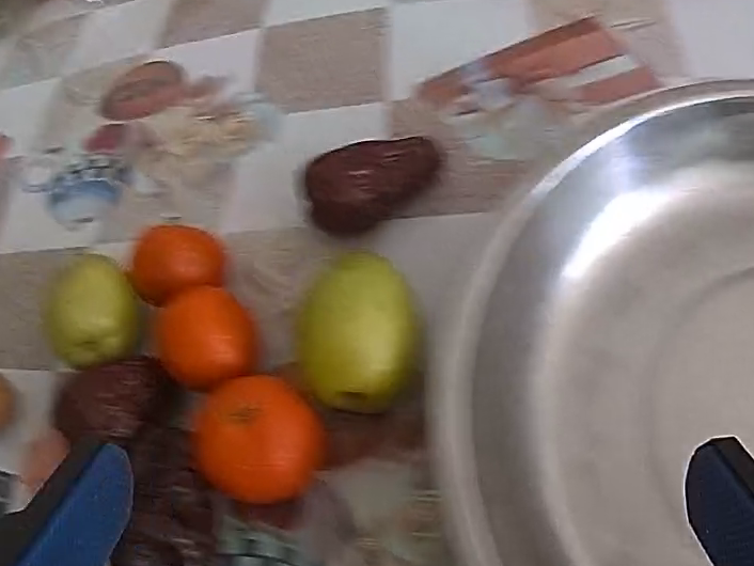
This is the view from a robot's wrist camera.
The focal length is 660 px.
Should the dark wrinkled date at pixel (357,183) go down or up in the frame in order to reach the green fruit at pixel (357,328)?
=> down
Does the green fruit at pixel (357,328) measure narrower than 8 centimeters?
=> yes
